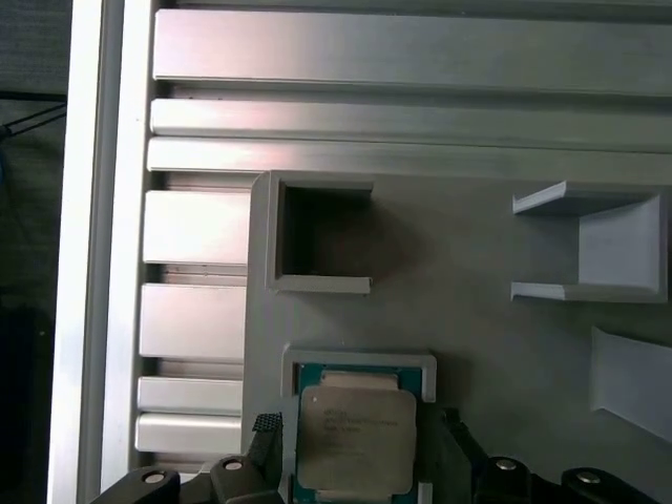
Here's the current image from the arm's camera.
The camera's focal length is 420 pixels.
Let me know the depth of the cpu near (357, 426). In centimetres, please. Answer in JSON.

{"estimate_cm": 15.2}

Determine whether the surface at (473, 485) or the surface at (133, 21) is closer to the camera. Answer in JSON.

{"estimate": "surface at (473, 485)"}

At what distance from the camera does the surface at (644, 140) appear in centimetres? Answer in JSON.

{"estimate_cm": 17.6}

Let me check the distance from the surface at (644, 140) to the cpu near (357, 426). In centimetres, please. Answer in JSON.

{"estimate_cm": 16.9}

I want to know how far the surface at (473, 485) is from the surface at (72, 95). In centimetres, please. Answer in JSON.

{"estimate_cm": 20.8}

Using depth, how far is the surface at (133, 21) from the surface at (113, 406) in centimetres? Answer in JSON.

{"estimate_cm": 16.6}

